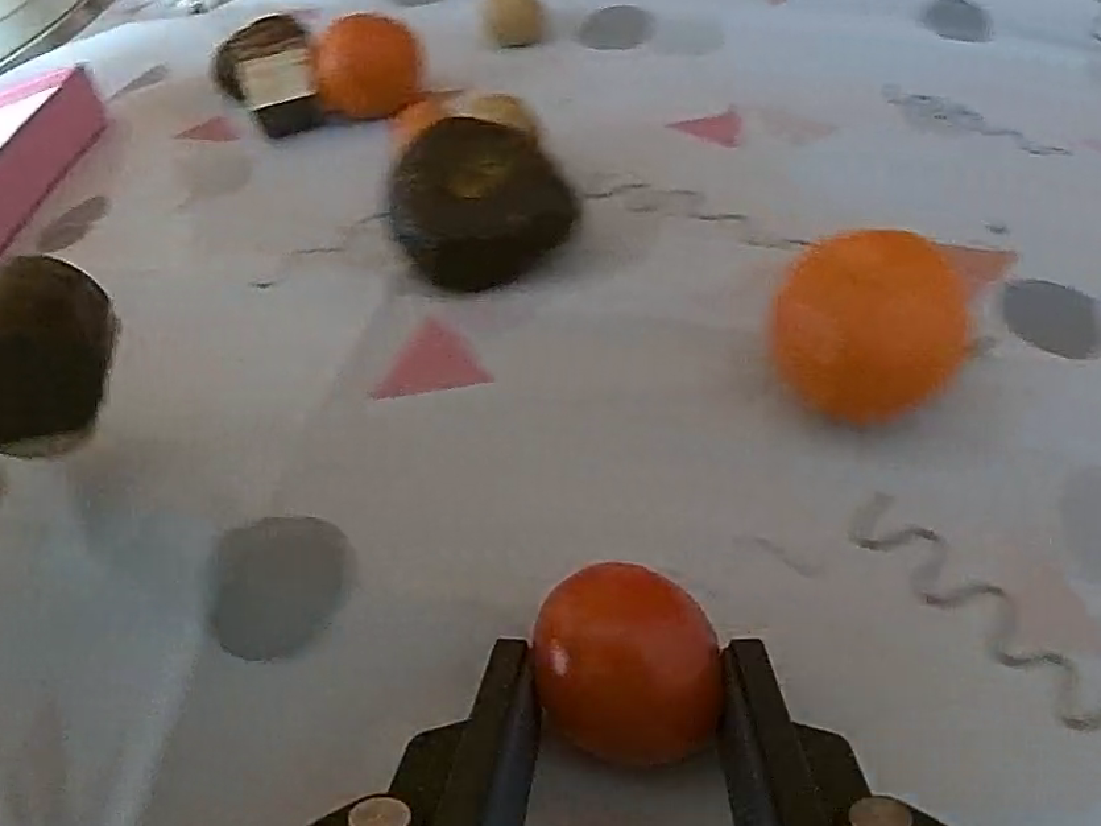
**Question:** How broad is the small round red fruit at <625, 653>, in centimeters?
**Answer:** 2.6

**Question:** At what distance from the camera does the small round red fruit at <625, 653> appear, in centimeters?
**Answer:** 10.9

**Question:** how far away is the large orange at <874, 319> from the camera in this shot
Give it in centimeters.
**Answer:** 14.2

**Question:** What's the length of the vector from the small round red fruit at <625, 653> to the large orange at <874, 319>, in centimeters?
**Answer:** 7.6

